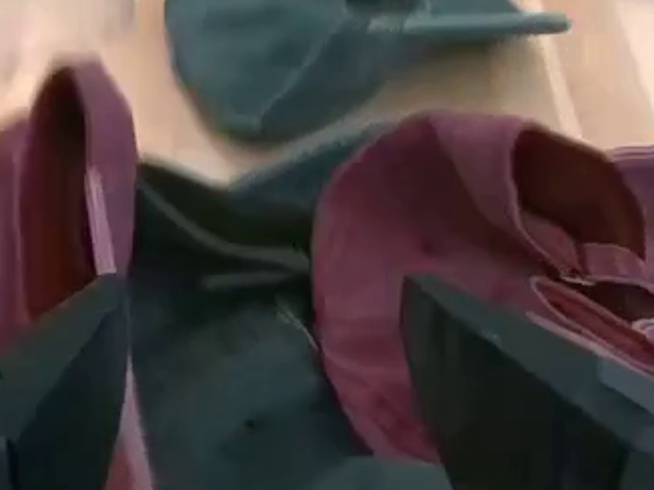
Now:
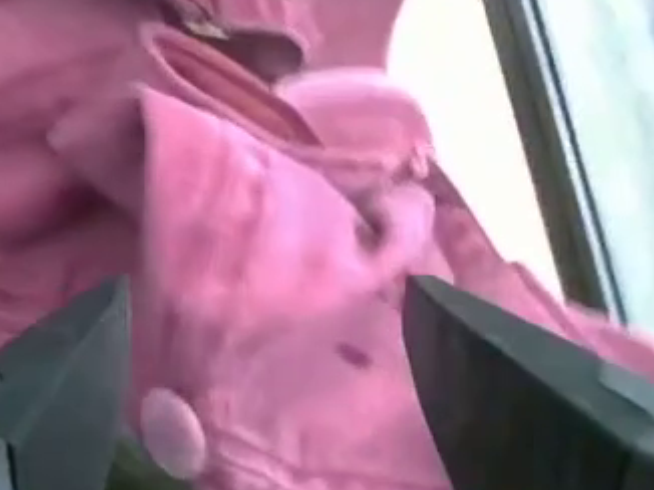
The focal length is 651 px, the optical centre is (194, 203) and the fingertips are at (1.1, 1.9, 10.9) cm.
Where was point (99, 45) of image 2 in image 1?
[500, 285]
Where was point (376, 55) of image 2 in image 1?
out of view
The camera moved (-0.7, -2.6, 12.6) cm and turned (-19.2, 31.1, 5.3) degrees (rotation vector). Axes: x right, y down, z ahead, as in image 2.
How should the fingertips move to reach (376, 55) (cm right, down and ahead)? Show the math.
Same point in image 1: out of view, so can't triangulate
Depth ≈ 24.4 cm
Right of the camera = (x - centre x) * depth / focal length = (376 - 194) * 24.4 / 651 = 6.8 cm
Down from the camera = (y - centre y) * depth / focal length = (55 - 203) * 24.4 / 651 = -5.5 cm
Offset = (right, down, depth) - fingertips = (6.8, -5.5, 24.4) - (1.1, 1.9, 10.9) = (5.7, -7.4, 13.5) cm
If I closed now, would that point be between the fingertips? no
